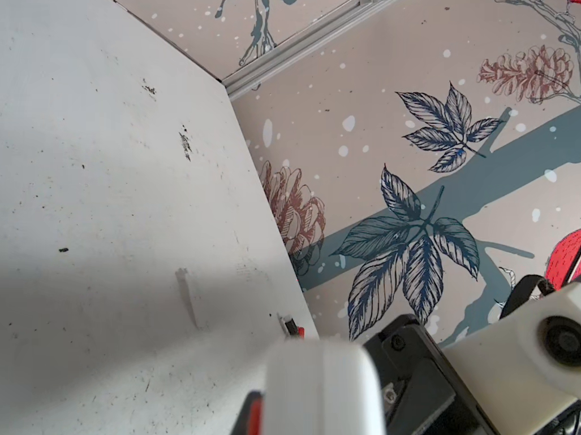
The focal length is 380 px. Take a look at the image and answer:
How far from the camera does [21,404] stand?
253 millimetres

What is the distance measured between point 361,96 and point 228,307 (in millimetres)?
555

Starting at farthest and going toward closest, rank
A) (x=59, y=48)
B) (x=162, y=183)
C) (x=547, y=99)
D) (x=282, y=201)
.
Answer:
(x=282, y=201)
(x=547, y=99)
(x=162, y=183)
(x=59, y=48)

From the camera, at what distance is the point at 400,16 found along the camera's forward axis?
831 millimetres

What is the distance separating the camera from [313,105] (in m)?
0.896

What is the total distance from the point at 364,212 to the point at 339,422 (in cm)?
79.6

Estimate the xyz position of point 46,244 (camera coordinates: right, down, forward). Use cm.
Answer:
(-19.4, 1.9, 31.2)

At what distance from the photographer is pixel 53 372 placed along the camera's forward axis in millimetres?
280

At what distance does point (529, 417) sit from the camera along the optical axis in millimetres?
179

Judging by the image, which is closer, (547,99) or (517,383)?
(517,383)

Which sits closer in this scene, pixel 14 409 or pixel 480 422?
pixel 480 422

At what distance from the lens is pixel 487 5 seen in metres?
0.770

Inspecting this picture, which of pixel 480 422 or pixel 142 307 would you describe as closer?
pixel 480 422

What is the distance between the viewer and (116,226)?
391 millimetres

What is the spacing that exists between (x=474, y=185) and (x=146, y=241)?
64.1 cm

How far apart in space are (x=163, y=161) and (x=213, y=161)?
0.159 meters

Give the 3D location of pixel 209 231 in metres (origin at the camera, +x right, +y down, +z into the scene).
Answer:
(-0.118, 0.017, 0.559)

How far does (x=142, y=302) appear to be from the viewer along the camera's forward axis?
1.261 ft

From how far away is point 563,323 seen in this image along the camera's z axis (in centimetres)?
15.9

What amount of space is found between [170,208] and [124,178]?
0.075 meters

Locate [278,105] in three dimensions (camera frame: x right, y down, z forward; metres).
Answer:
(-0.029, -0.260, 0.927)

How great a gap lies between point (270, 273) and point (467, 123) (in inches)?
19.51

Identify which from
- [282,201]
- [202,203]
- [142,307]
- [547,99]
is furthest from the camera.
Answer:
[282,201]
